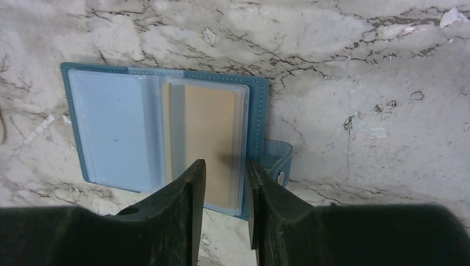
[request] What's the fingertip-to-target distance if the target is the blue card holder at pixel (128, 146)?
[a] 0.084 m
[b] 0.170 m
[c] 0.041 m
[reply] [a]
